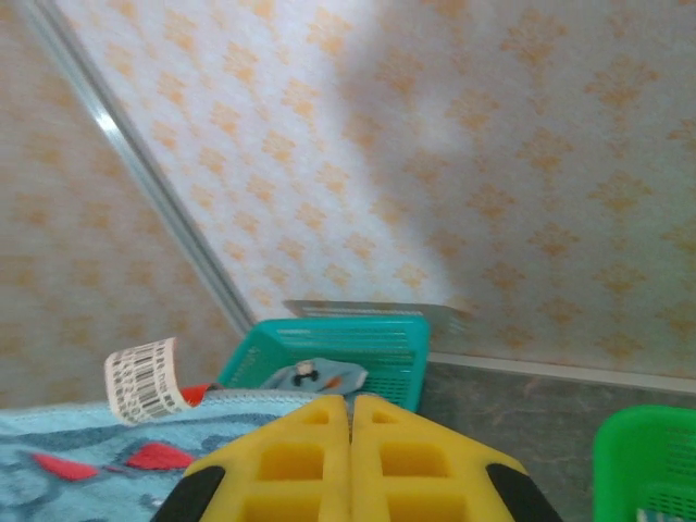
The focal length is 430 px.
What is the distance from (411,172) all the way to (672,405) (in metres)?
0.455

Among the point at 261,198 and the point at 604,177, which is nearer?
the point at 604,177

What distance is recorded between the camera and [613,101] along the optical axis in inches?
16.42

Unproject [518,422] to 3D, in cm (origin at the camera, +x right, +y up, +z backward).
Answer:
(23.4, -23.3, -59.7)

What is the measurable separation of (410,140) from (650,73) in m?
0.251

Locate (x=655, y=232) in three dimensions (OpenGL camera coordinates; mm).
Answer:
(345, 29, -480)

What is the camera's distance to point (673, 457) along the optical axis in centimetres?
46.4

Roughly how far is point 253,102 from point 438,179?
27.9 centimetres

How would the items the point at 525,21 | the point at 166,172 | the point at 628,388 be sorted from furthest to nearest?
the point at 166,172, the point at 628,388, the point at 525,21

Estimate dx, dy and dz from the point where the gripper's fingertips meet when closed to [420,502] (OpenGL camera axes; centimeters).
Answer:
(0.9, 0.1, 3.5)

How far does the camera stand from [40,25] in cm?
62.2

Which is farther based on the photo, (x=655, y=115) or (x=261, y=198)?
(x=261, y=198)

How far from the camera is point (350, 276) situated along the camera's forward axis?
74.4cm

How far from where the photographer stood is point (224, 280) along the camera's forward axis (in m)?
0.896

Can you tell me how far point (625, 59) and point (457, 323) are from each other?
1.434ft

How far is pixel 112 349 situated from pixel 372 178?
0.524 m

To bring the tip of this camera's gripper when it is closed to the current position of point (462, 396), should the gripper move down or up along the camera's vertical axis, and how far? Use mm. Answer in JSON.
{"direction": "down", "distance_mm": 181}

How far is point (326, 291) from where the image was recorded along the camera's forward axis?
0.799 m

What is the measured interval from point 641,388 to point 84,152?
90.6 centimetres

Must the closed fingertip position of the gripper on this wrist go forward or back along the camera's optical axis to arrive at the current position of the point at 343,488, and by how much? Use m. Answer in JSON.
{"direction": "back", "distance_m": 0.035}

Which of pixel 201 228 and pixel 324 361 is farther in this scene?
pixel 201 228

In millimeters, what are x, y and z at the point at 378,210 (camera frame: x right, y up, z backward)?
(39, 69, -626)

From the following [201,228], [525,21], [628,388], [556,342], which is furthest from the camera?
[201,228]

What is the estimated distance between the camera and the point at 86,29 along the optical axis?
631mm

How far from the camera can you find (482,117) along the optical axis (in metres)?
0.480

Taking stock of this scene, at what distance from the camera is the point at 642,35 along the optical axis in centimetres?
37.7

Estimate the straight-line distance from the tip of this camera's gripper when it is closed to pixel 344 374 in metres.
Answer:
0.660
